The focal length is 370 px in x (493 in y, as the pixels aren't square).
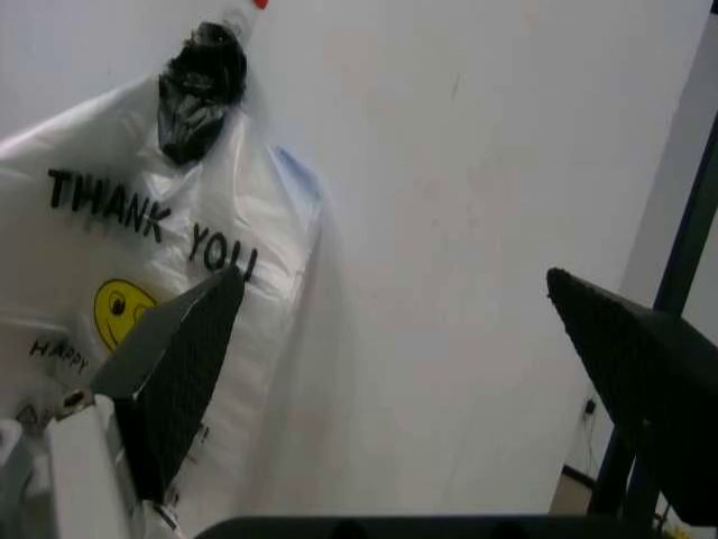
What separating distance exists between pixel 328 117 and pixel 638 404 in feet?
1.278

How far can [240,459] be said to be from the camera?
0.362 meters

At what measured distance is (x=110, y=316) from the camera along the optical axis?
390 mm

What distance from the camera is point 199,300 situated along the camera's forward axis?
0.095 metres

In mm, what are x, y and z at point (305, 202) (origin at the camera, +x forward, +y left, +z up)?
(402, 55, 57)

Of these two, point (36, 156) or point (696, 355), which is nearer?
point (696, 355)

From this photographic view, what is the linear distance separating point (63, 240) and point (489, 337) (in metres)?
0.474

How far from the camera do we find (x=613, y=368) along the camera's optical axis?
0.095m

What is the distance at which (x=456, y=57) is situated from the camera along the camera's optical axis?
425 mm

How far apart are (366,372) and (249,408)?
0.137 metres

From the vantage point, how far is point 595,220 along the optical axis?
0.425 meters

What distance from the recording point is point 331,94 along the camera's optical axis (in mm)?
428

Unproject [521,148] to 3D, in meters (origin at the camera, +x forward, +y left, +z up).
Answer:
(0.425, -0.193, 0.108)

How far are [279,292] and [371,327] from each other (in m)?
0.121

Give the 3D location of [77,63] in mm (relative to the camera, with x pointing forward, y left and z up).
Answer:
(431, 330, 186)

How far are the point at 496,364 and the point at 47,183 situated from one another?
493 millimetres

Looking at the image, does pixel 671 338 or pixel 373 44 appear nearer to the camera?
pixel 671 338

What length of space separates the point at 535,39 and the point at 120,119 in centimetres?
46.5

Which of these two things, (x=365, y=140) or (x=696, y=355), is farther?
(x=365, y=140)

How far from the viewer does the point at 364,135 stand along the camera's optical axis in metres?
0.428

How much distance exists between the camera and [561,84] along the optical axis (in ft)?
1.388
